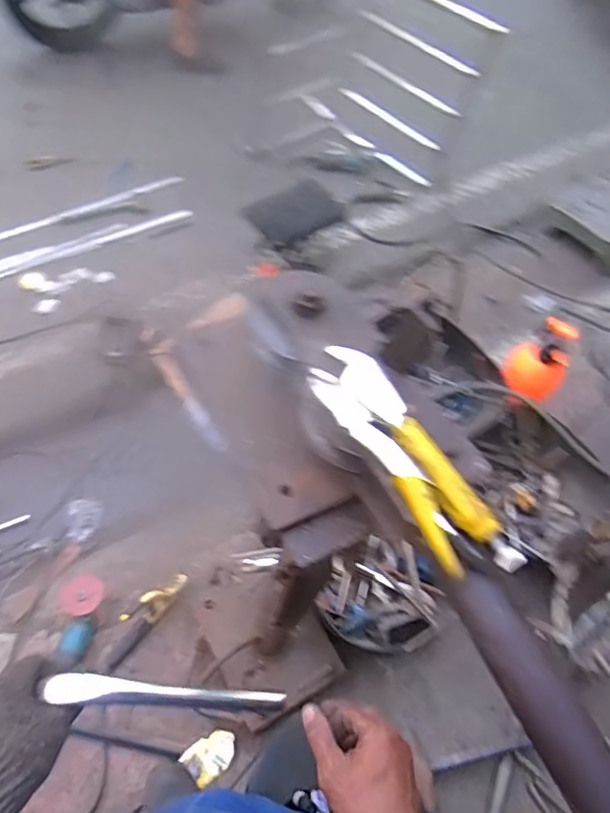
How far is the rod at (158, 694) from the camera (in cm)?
51.6
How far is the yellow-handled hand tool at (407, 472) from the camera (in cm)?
48.4
